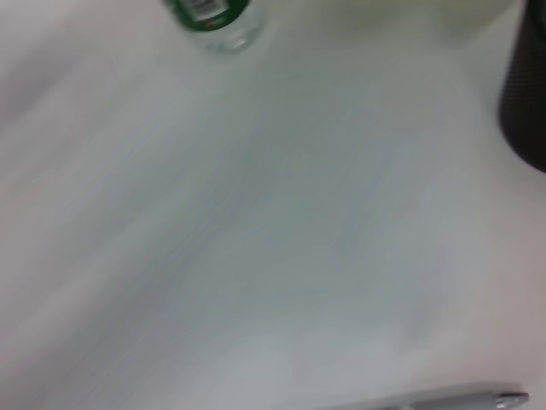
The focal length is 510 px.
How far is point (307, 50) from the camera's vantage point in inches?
13.54

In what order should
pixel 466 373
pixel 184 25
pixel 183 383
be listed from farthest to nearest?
pixel 184 25, pixel 183 383, pixel 466 373

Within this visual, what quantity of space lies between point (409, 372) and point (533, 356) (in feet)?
0.199

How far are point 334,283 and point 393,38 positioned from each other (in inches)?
6.27

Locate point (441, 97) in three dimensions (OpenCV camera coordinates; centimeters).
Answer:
(9.7, -6.5, 30.9)

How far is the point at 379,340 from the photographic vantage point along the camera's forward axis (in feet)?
0.910

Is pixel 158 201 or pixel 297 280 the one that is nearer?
pixel 297 280

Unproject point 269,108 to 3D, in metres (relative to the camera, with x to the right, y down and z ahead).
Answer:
(-0.006, -0.064, 0.339)

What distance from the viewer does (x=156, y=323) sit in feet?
1.028

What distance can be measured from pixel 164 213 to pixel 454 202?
0.178m

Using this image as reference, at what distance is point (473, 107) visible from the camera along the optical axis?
0.303m

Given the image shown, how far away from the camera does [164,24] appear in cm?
38.3

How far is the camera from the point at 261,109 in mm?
340

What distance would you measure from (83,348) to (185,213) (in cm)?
10.3

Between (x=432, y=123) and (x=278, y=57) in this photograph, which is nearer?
(x=432, y=123)

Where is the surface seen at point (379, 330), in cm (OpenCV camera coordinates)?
(5.4, 6.7, 27.9)

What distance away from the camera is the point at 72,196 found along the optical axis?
14.09 inches

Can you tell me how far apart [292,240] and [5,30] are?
1.009 ft

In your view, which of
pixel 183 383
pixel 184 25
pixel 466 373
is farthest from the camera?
pixel 184 25

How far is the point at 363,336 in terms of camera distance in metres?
0.280

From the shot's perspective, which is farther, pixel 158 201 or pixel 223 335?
pixel 158 201

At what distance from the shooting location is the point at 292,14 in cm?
35.6

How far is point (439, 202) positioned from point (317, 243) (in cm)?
7.3
